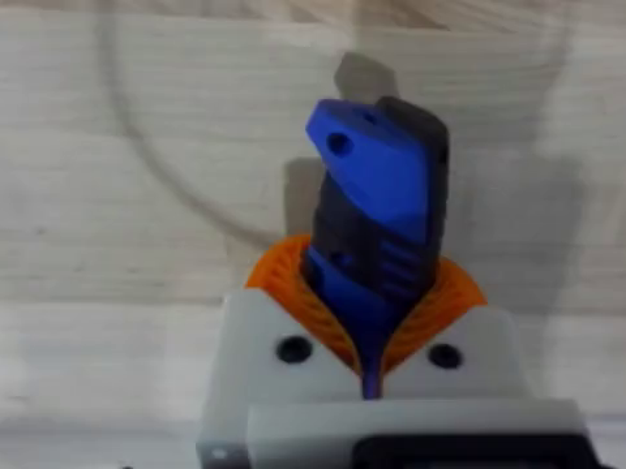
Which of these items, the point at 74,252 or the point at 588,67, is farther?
the point at 74,252

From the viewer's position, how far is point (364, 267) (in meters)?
0.162

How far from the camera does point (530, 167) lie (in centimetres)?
19.3

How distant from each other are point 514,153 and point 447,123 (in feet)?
0.105

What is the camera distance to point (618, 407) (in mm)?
276

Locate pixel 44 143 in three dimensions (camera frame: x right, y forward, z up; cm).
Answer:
(-10.6, 20.0, 3.6)

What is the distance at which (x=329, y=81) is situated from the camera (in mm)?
178

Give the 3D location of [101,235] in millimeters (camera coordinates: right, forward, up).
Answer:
(-95, 225, 0)

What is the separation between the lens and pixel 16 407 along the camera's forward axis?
29.7 centimetres

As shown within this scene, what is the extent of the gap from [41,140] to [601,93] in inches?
8.68

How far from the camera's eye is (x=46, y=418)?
30.2cm

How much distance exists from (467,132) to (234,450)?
0.467 feet

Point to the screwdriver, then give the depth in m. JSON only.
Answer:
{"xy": [376, 214], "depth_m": 0.159}

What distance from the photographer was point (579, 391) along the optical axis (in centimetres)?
27.0

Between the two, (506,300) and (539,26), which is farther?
(506,300)

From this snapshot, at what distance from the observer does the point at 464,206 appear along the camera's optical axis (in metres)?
0.206

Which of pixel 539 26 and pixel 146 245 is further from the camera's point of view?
pixel 146 245

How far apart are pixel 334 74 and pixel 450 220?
3.27 inches
